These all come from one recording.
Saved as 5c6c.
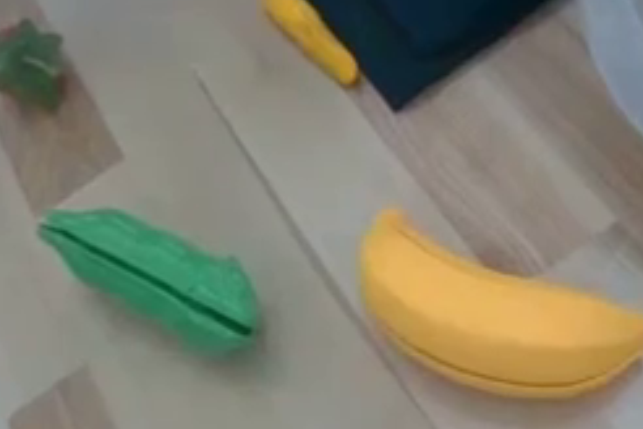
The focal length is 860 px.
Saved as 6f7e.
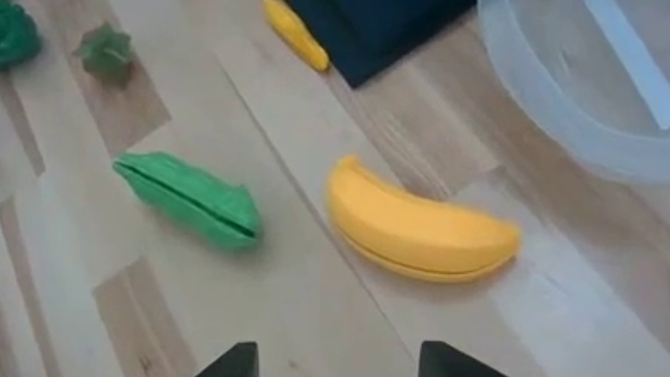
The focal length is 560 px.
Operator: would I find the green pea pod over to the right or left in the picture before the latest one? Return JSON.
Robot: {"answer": "left"}
